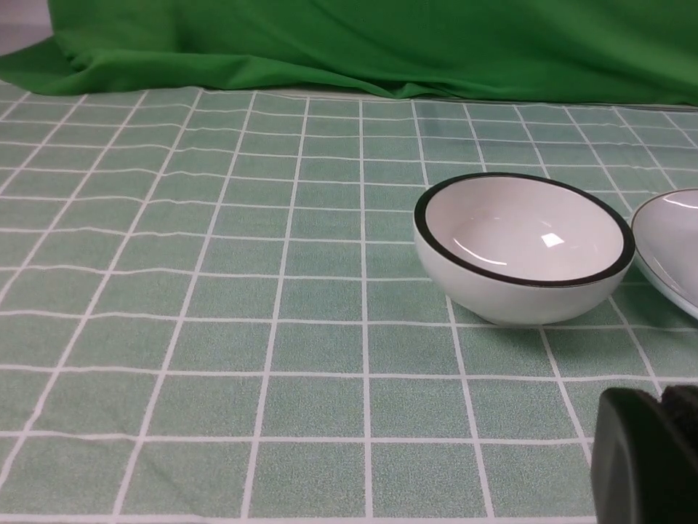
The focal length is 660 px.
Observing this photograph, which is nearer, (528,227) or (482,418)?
(482,418)

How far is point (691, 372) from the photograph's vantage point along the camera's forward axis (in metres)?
0.32

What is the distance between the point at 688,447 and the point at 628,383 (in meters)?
0.24

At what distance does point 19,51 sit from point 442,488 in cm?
58.7

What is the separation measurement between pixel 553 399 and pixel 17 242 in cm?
31.2

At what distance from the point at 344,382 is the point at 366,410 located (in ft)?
0.07

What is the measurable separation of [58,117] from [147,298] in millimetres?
262

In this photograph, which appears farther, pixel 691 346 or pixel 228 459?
pixel 691 346

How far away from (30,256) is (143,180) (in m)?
0.10

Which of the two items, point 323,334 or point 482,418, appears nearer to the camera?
point 482,418

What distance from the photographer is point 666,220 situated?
41.6 cm

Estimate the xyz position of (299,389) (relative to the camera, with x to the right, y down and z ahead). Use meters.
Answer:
(-0.023, 0.059, 0.304)

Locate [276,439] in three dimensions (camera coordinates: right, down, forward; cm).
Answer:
(-3.0, 7.5, 28.0)

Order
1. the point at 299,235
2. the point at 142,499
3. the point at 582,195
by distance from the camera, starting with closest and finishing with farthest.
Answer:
the point at 142,499, the point at 582,195, the point at 299,235

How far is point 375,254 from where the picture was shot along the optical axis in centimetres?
39.8

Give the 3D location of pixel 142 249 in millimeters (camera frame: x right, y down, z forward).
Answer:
(-120, -7, 395)

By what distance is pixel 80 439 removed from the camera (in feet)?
0.92

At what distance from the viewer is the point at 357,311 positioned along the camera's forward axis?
353mm

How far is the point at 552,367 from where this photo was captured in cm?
32.0

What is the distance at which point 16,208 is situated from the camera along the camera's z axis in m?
0.43

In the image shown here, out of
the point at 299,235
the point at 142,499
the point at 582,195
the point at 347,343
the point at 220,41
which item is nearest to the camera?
the point at 142,499

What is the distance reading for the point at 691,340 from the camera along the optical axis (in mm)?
339

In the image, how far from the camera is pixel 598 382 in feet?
1.02
